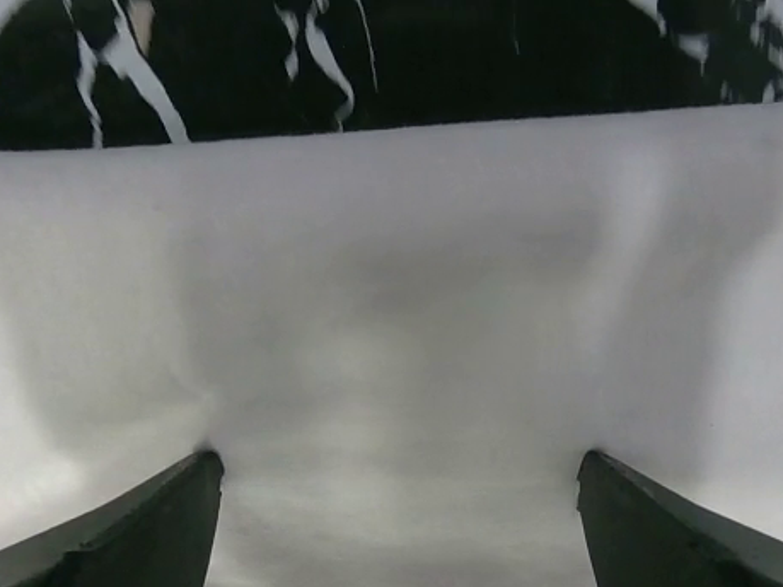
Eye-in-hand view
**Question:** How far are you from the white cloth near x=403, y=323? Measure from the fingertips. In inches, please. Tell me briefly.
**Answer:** The Euclidean distance from the gripper fingertips to the white cloth near x=403, y=323 is 1.4 in.

